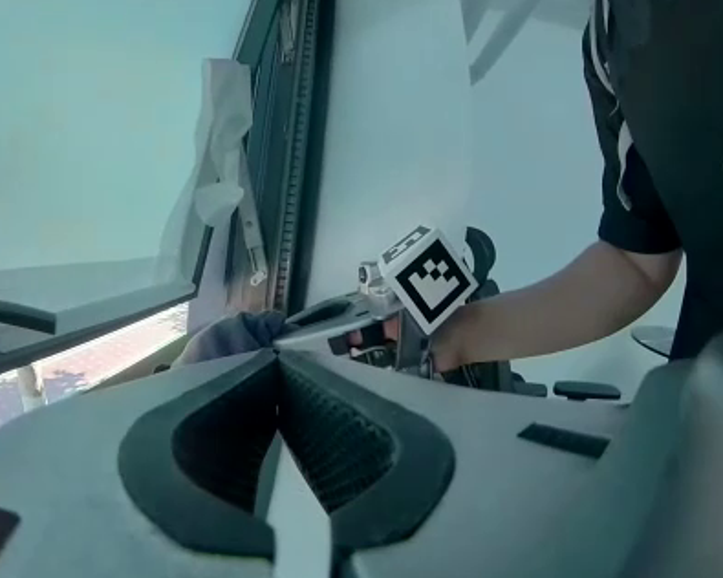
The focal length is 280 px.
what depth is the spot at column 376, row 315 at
25.1 cm, roughly.
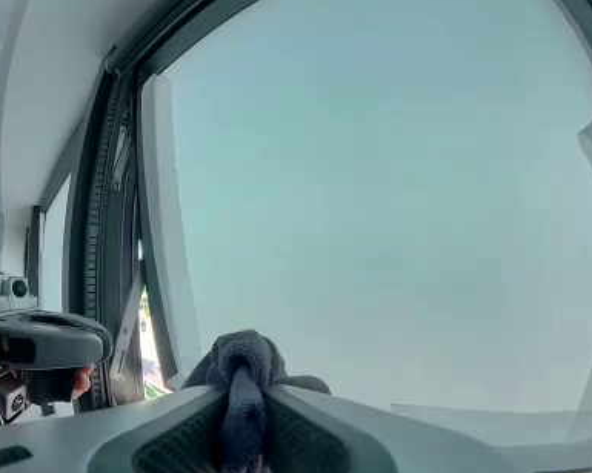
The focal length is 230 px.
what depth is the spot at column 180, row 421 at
5.3 cm, roughly.
